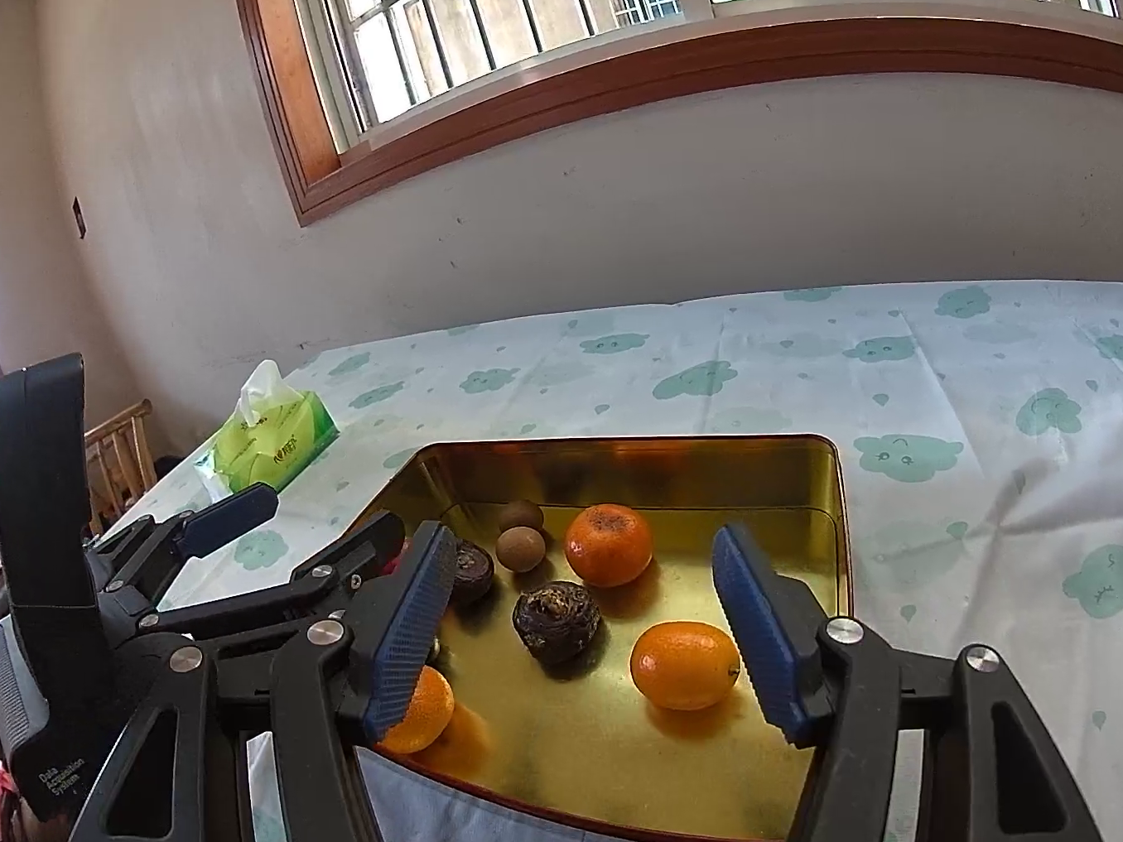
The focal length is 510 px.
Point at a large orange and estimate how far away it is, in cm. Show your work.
Pixel: (606, 545)
Opposite edges: (566, 556), (650, 533)
Apparent size = √((650 − 566)² + (556 − 533)²) = 87 px
True size ≈ 4.1 cm
Depth = focal length × true size / apparent size = 510 × 4.1 / 87 = 24.0 cm
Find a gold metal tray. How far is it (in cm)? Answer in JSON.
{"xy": [569, 743], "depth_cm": 16.9}
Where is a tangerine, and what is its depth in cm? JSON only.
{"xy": [431, 705], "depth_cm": 17.0}
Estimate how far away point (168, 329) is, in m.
1.35
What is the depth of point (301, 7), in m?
0.67
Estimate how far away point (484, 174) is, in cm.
66.1
